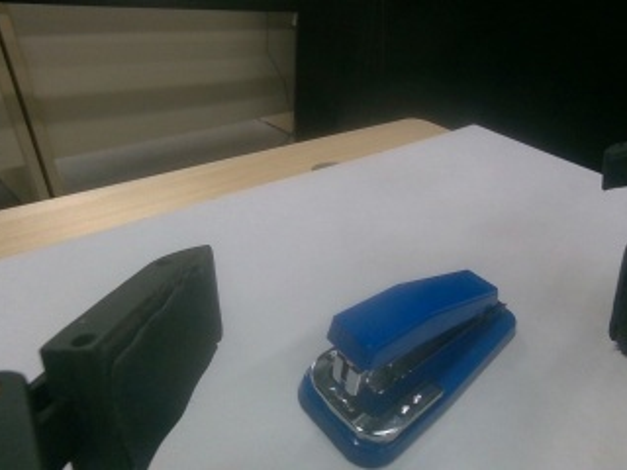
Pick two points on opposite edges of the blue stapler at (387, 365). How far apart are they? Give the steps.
Actual size ≈ 11.3 cm
Opposite edges: (324, 428), (477, 276)
Apparent size = sqrt((477 - 324)^2 + (428 - 276)^2) = 216 px
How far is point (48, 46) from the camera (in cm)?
111.1
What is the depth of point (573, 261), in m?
0.342
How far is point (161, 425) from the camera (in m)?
0.068
